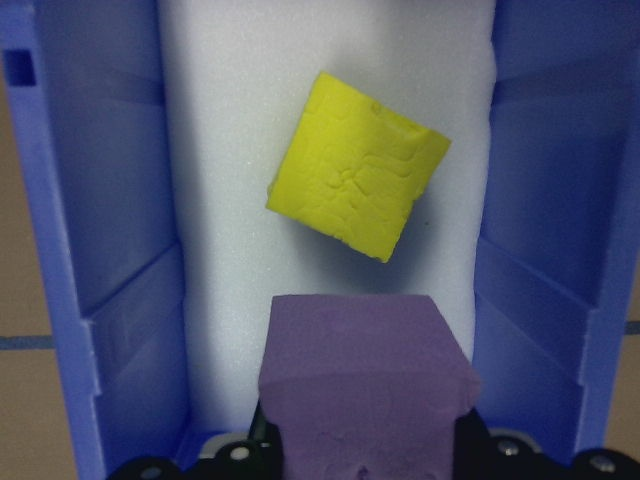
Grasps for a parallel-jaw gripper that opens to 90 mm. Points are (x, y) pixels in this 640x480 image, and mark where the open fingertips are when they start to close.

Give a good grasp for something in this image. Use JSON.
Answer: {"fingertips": [[270, 127], [423, 203]]}

